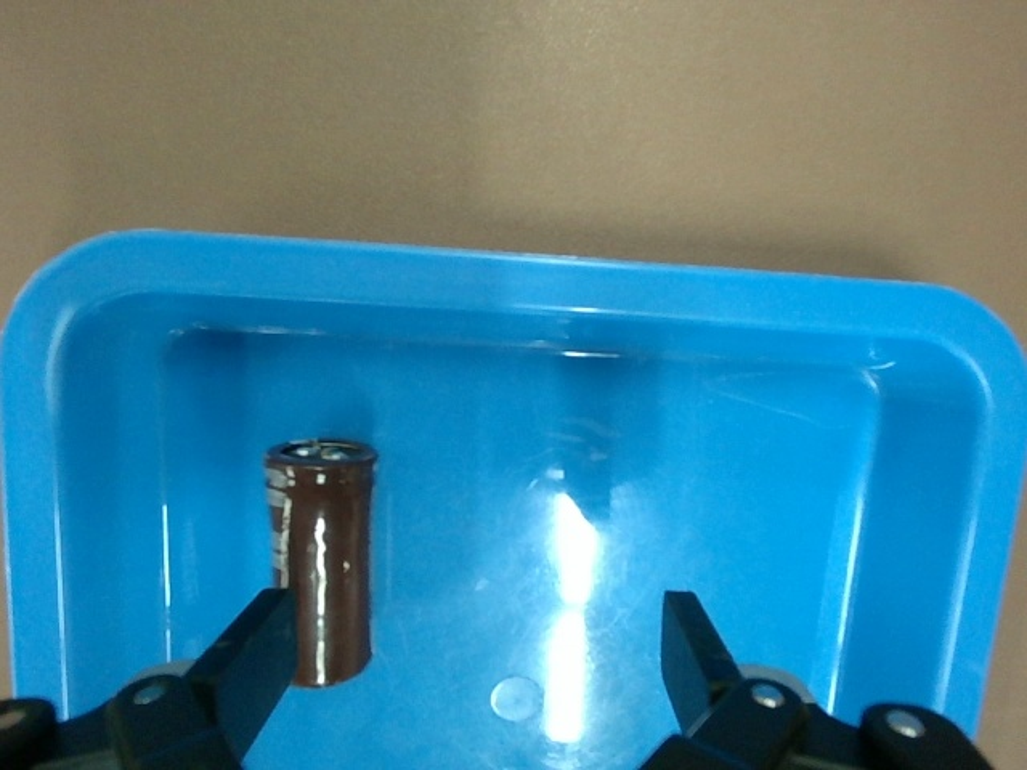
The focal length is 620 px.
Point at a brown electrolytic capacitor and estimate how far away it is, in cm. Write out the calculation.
Position in the image: (318, 477)
Opposite edges: (273, 563), (368, 563)
Span in the image = 368 - 273 = 95 px
Physical span ~ 2.4 cm
Distance from the camera = focal length * physical span / span in the image = 620 * 2.4 / 95 = 15.7 cm
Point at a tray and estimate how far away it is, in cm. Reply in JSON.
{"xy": [600, 437], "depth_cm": 18.7}
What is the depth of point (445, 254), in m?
0.15
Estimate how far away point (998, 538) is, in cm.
17.0
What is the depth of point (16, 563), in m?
0.15
